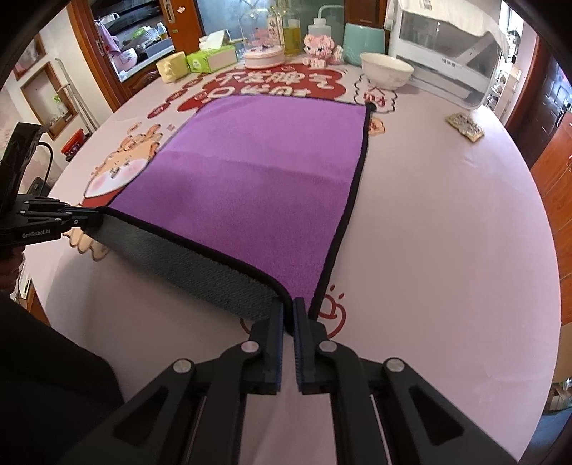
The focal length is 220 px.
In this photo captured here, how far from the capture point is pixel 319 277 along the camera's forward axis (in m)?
0.176

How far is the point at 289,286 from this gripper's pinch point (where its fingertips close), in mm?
46

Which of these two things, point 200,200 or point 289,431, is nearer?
point 289,431

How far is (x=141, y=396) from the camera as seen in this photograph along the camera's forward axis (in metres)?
0.043

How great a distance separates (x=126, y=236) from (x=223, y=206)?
0.346ft

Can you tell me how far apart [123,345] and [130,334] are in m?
0.018

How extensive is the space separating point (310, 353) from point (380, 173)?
220 mm

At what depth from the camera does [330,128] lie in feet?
0.853

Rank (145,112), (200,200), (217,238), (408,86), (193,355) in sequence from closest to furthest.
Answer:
(193,355) < (217,238) < (200,200) < (408,86) < (145,112)

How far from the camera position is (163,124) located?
0.324 meters

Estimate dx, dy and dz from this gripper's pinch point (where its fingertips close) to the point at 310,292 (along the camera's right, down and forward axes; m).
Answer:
(0.018, 0.001, 0.042)

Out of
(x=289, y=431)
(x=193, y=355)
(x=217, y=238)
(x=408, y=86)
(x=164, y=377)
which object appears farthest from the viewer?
(x=408, y=86)

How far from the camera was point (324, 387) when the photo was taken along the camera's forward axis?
60 millimetres

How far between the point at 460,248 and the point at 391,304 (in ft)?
0.352

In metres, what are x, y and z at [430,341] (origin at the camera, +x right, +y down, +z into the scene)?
(0.125, 0.082, 0.146)

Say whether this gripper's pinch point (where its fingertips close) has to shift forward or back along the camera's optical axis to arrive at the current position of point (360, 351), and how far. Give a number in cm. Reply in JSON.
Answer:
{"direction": "forward", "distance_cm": 2.2}

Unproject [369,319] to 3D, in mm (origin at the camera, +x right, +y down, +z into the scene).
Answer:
(67, 60, 161)

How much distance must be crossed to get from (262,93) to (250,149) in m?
0.180

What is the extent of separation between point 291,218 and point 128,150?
1.172 ft

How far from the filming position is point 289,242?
0.630 ft

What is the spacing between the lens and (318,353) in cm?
7.0

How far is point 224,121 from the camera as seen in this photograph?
28.8 centimetres

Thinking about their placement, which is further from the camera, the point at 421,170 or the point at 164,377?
the point at 421,170

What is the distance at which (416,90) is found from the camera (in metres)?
0.338

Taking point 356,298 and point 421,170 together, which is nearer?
point 356,298

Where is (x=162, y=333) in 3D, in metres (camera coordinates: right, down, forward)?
(-0.115, 0.081, 0.167)

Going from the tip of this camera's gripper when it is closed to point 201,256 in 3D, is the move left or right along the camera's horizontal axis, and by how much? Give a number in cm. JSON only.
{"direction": "left", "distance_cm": 5.9}
